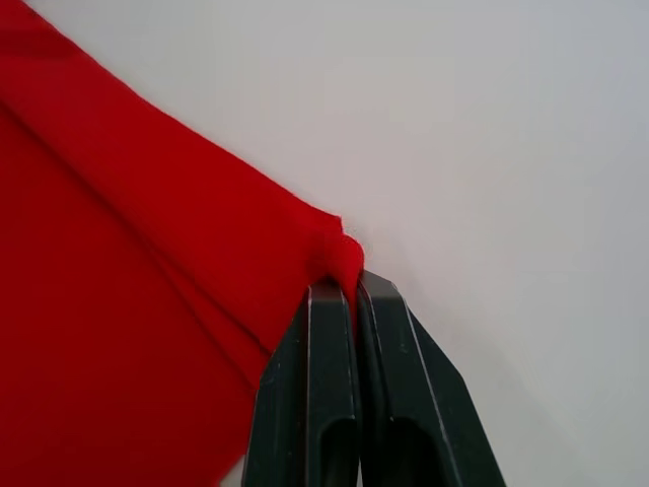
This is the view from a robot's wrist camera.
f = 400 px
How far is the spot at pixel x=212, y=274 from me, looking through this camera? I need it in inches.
Depth: 4.3 in.
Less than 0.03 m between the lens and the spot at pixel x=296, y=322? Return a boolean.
false
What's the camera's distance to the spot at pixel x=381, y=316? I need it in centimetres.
Looks like 7.0 cm.
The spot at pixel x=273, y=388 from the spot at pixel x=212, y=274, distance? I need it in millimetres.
roughly 54 mm
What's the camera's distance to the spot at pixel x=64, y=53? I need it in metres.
Roughly 0.157 m from the viewpoint.
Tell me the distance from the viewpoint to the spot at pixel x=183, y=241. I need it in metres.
The camera is 0.113 m from the spot at pixel x=183, y=241.
